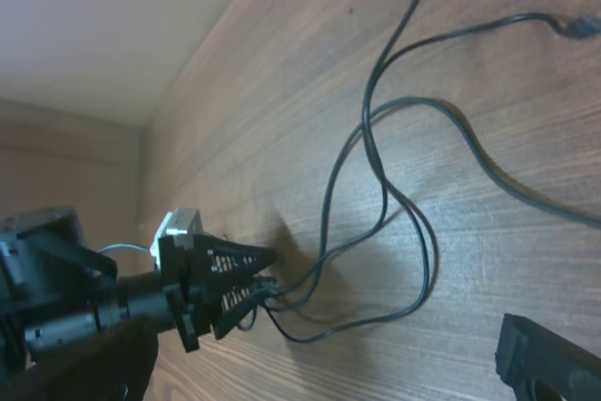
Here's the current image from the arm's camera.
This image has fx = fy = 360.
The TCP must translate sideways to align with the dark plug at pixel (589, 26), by 13.0 cm to the right.
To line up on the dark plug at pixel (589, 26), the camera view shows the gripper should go up.
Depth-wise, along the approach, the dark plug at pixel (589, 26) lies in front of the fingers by 13.2 cm.
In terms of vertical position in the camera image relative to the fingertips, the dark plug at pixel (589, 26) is further up.
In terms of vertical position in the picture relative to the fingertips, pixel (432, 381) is further down.
